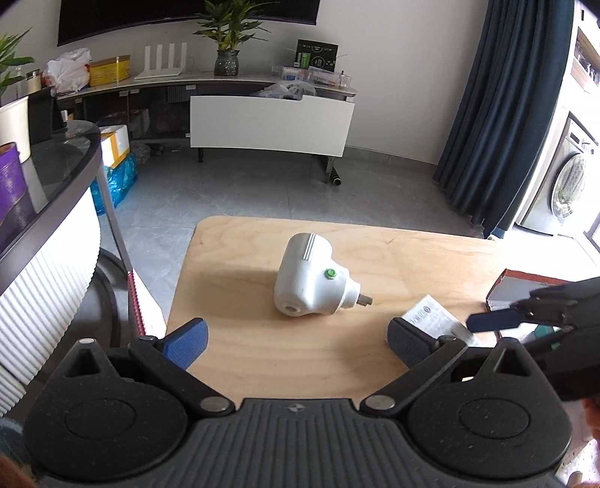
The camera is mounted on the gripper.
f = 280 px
Of point column 279, row 127 and point column 390, row 378, the one farther from the camera is point column 279, row 127.
The wooden table located at column 263, row 360 and point column 152, row 367 sit about 5.1 inches from each other.
The z-distance from the camera to the wooden table located at column 263, row 360 is 7.7 inches.
The range from the camera to point column 430, row 314 is 8.5 inches.
